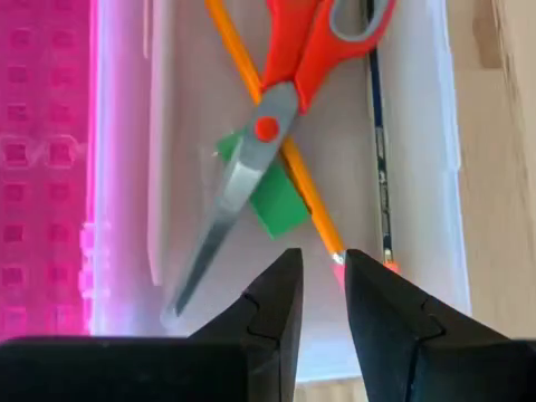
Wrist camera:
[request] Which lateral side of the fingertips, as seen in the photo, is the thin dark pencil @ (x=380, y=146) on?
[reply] right
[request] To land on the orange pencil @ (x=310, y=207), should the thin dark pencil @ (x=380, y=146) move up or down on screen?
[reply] down
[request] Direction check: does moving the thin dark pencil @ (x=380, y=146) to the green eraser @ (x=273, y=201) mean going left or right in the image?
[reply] left
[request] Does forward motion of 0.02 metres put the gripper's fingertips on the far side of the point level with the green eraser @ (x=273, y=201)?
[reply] No
